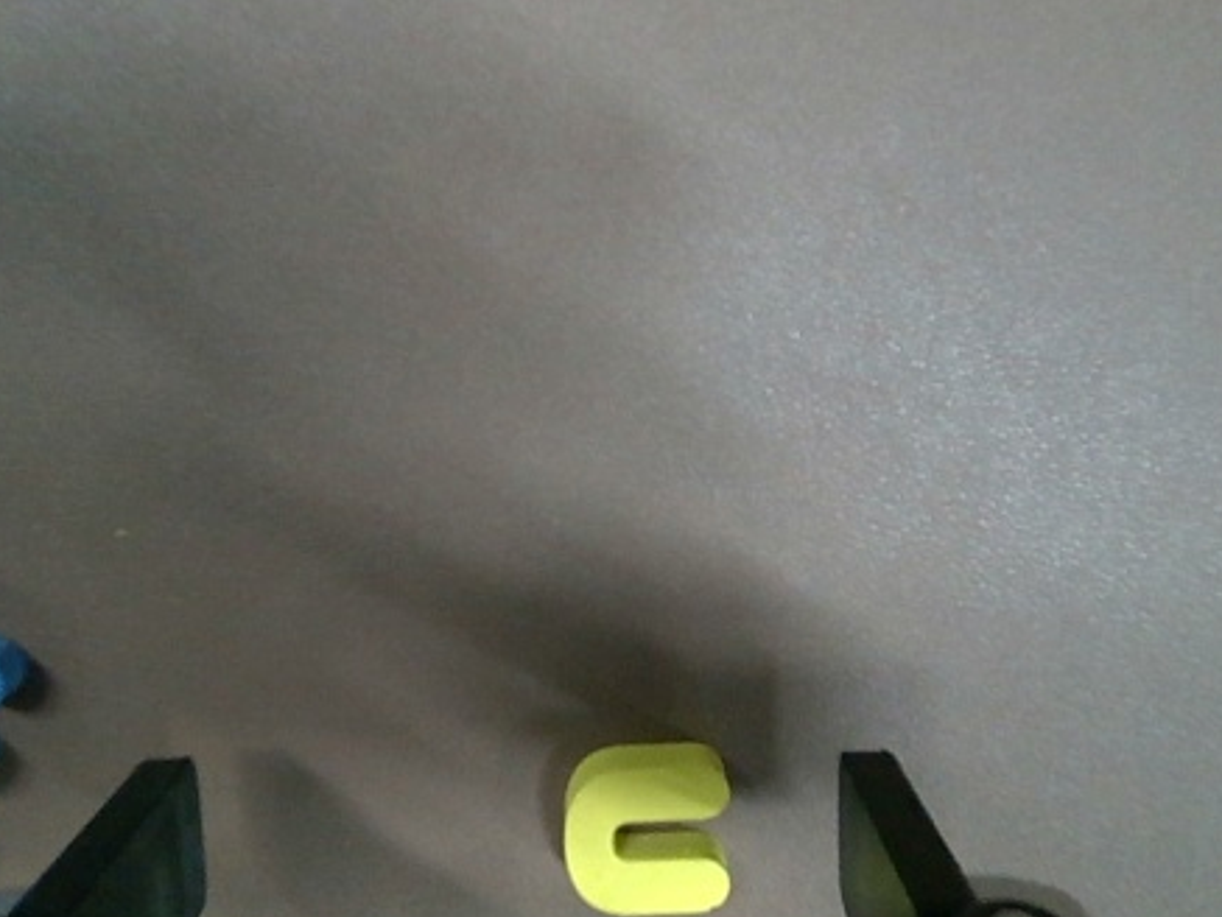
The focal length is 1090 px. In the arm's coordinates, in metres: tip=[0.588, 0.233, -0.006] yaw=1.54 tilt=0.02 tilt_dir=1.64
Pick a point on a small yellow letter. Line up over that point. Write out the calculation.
Small yellow letter: at (597, 834)
Spot straight below the gripper: (521, 770)
Gap right in the image ≈ 0.010 m
Gap up in the image ≈ -0.006 m
Image right, in the arm's axes = (cos(yaw), sin(yaw)) = (cos(1.54), sin(1.54)) = (0.031, 1.000)
Image up, in the arm's axes = (-sin(yaw), cos(yaw)) = (-1.000, 0.031)
Move = gap right × image right + gap up × image up = 0.010 × (0.031, 1.000) + (-0.006) × (-1.000, 0.031) = (0.006, 0.010) m
New position = tip + move = (0.588, 0.233) + (0.006, 0.010) = (0.594, 0.243) m
Distance to move = √(0.006² + 0.010²) = 0.012 m
Already lined up (within 0.02 m)? 0.012 < 0.02, so yes
